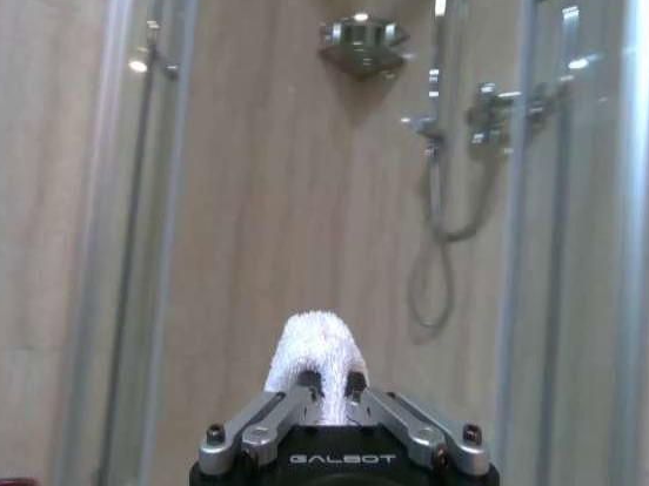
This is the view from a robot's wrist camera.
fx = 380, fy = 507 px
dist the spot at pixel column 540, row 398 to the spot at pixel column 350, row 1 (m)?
1.146 m
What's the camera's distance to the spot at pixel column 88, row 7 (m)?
0.892 m
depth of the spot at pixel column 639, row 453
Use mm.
739 mm
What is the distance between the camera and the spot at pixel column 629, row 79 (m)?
0.825 m
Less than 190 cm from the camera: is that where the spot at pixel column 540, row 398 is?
yep
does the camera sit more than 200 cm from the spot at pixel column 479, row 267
nope
